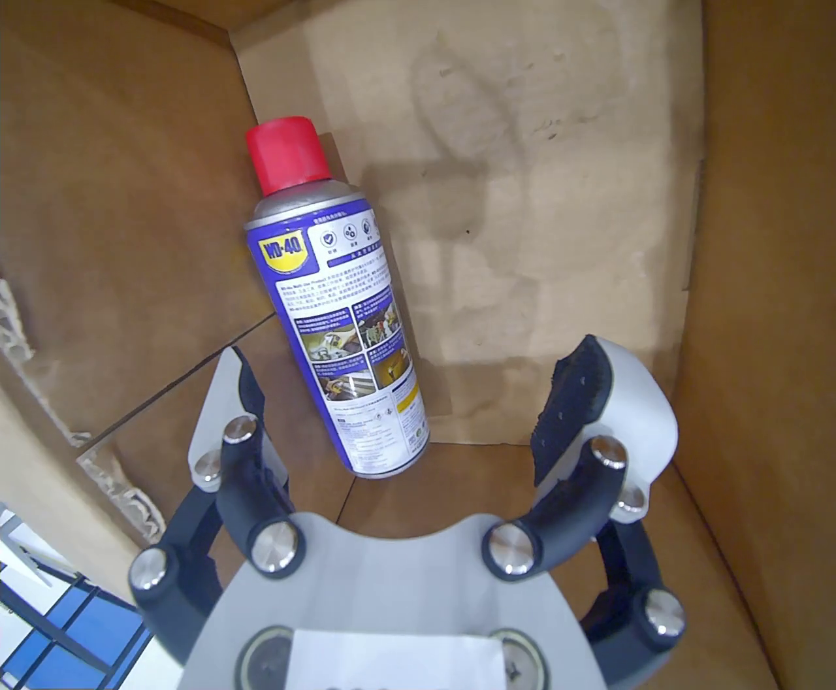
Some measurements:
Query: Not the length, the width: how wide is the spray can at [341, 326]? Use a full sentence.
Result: To grasp the spray can at [341, 326], the gripper must open about 5.9 cm.
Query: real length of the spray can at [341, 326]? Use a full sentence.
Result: At full length, the spray can at [341, 326] measures close to 19.2 cm.
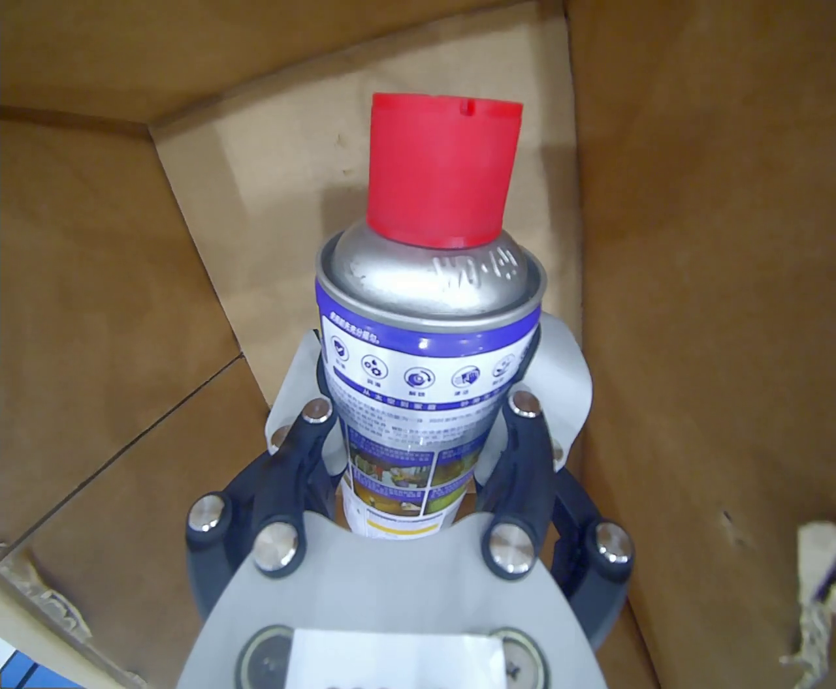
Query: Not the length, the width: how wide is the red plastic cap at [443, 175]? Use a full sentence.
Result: To grasp the red plastic cap at [443, 175], the gripper must open about 3.2 cm.
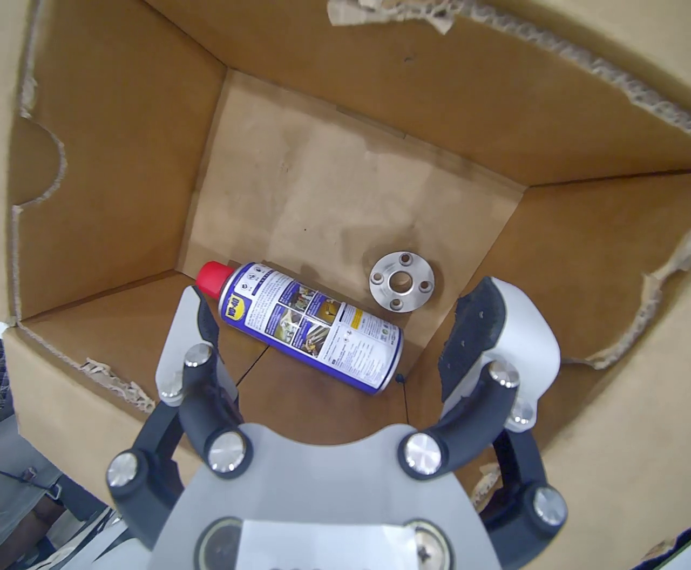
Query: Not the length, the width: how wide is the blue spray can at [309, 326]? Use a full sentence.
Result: To grasp the blue spray can at [309, 326], the gripper must open about 5.9 cm.
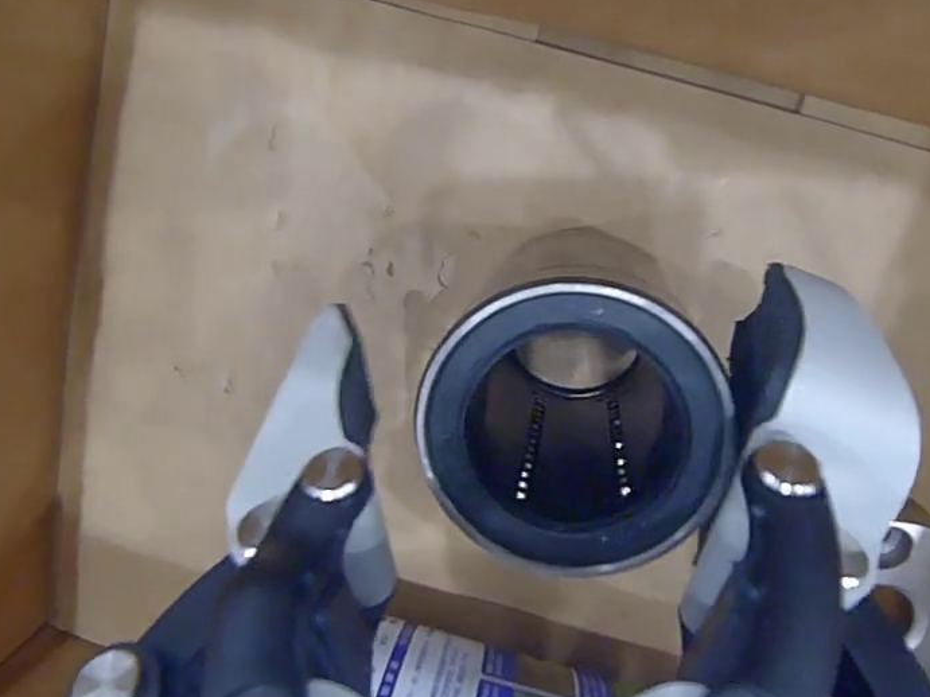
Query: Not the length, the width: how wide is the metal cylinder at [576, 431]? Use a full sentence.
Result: To grasp the metal cylinder at [576, 431], the gripper must open about 4.9 cm.
